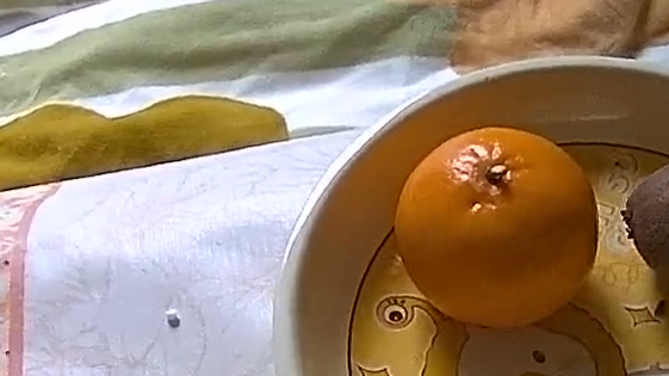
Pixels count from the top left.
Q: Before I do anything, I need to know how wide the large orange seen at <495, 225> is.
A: Around 5.9 centimetres across.
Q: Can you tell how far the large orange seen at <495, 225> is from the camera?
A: I'd estimate 24.5 centimetres.
